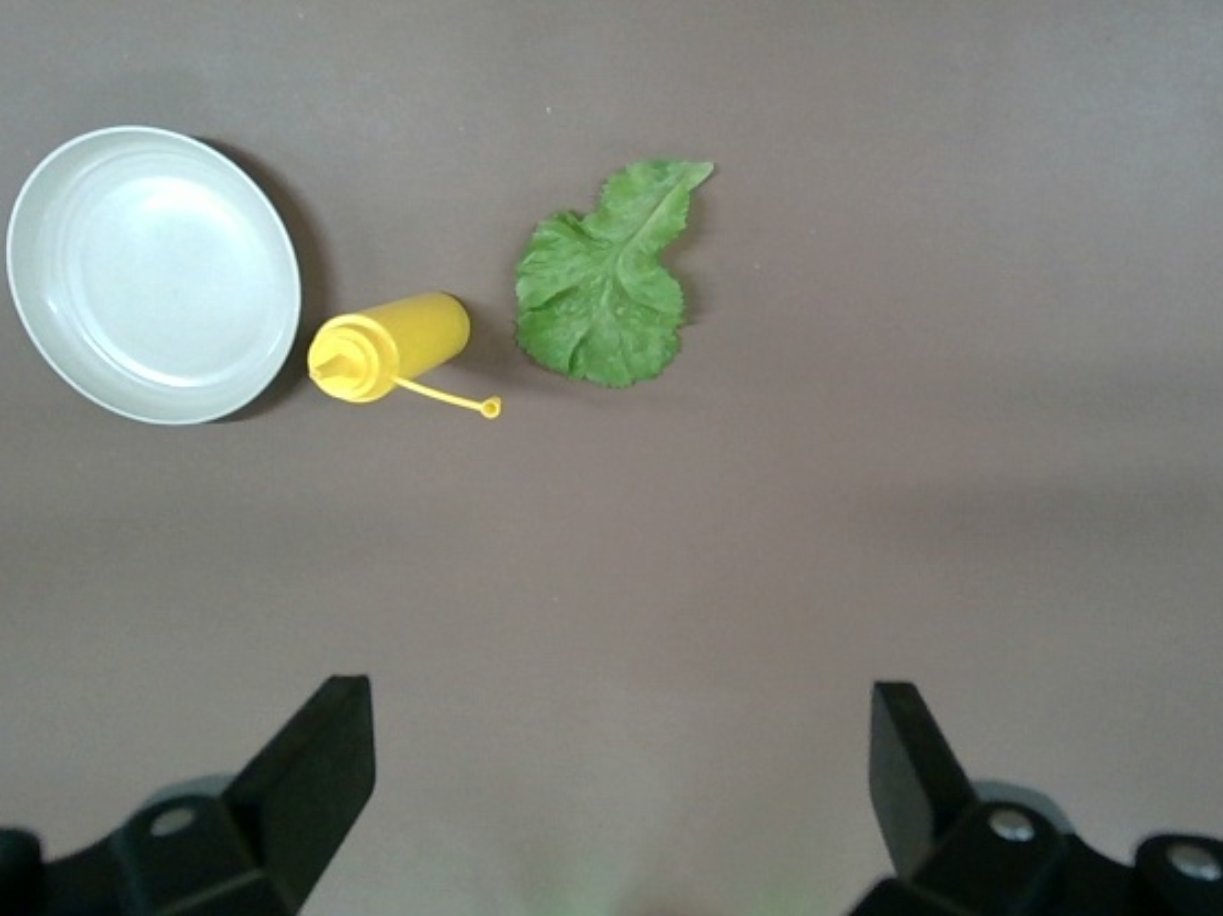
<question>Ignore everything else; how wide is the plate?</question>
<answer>195 mm.</answer>
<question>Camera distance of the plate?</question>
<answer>576 mm.</answer>
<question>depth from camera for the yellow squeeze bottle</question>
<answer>440 mm.</answer>
